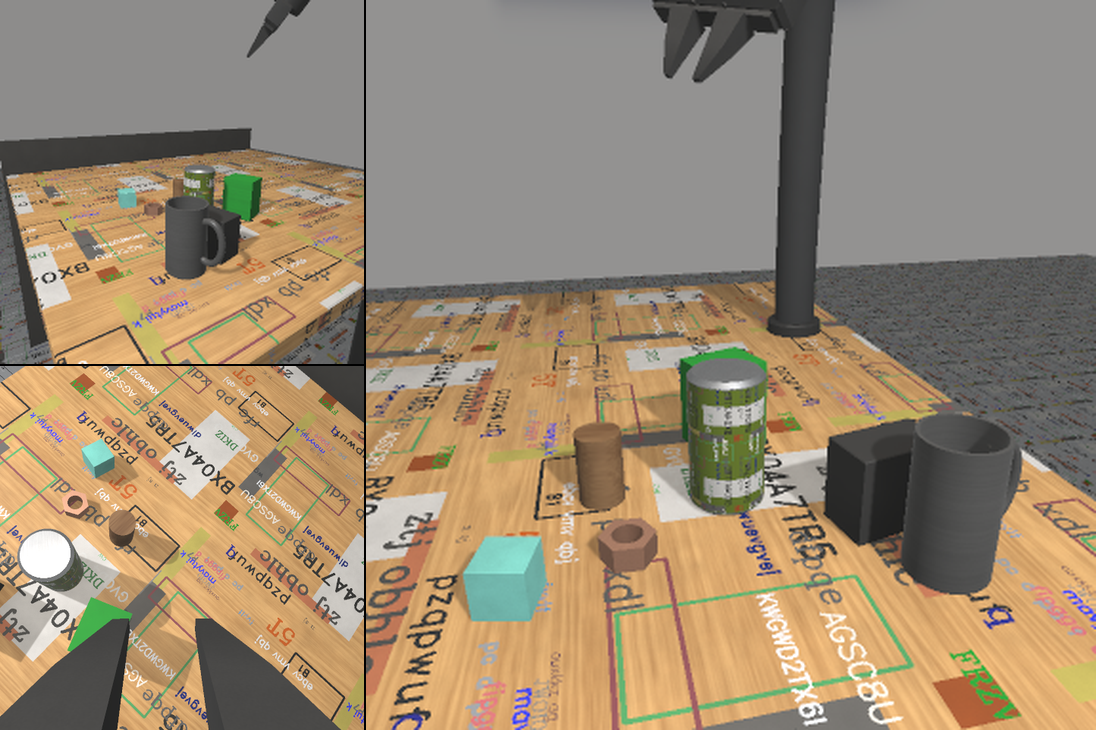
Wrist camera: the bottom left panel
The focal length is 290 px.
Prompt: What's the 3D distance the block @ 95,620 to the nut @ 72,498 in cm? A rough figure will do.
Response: 22 cm.

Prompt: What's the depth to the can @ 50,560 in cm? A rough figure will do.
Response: 33 cm.

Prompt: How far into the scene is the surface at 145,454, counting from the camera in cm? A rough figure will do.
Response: 53 cm.

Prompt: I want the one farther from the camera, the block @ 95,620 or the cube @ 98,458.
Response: The cube.

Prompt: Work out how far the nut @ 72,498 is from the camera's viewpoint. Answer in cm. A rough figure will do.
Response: 47 cm.

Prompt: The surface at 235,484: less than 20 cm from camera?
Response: Nope.

